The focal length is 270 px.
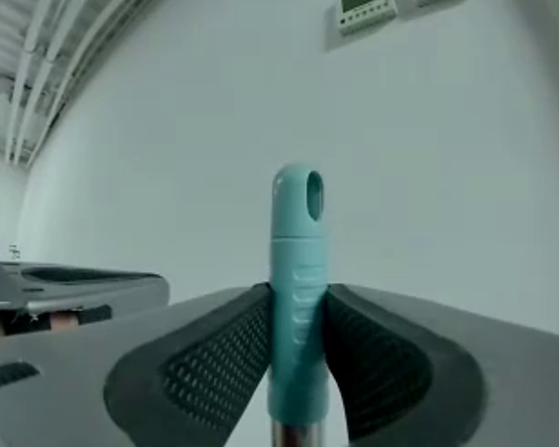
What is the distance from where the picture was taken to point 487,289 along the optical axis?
205 mm

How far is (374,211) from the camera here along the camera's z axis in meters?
0.28

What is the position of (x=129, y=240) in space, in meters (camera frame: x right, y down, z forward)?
(-0.346, 0.052, 0.612)

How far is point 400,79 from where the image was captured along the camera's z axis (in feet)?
0.88

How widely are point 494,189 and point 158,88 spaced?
2.653 feet

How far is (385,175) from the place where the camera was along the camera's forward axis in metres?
0.27

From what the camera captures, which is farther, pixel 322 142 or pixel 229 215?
pixel 229 215

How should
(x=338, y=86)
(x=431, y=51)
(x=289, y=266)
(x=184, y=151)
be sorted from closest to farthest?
(x=289, y=266) < (x=431, y=51) < (x=338, y=86) < (x=184, y=151)

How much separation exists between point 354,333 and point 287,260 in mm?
35

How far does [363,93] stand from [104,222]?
77.7cm

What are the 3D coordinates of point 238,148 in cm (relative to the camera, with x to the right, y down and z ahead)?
(-6.6, -11.7, 42.0)

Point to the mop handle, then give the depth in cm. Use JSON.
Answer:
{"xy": [296, 280], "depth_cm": 10.7}

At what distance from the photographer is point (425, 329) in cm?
6.9

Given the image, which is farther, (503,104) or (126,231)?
(126,231)

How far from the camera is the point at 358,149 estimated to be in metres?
0.29

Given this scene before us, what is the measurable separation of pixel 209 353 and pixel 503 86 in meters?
0.32

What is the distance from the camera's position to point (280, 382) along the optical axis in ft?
0.38

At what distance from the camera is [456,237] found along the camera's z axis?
0.738ft
